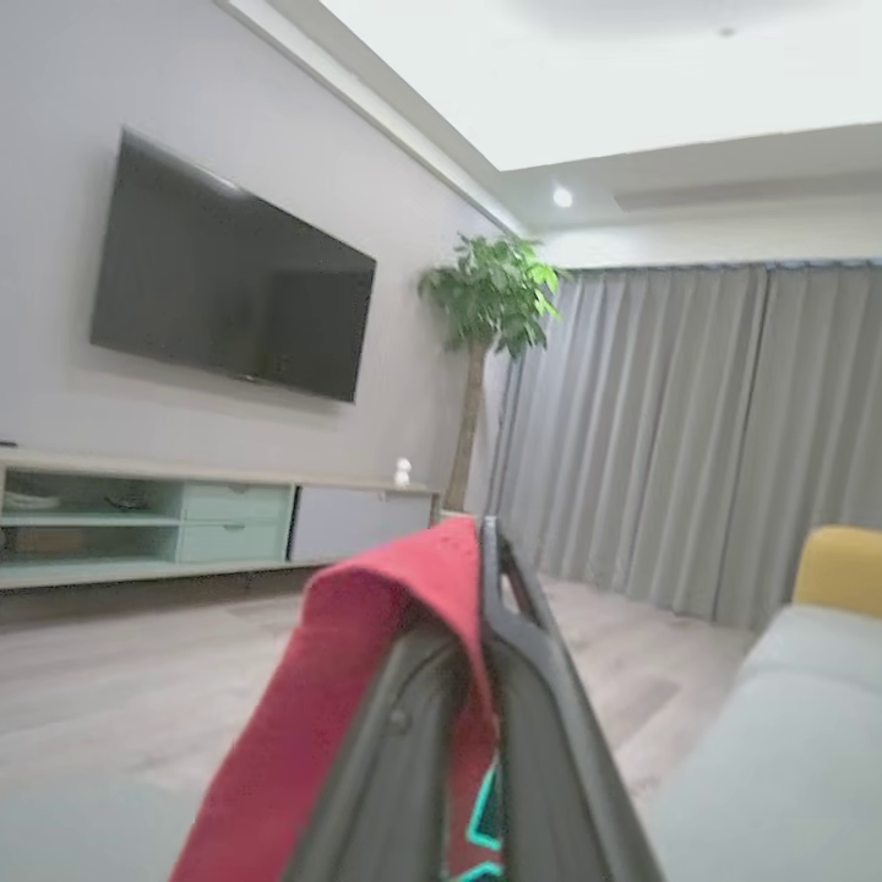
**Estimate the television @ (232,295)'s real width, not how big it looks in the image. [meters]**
0.7 m

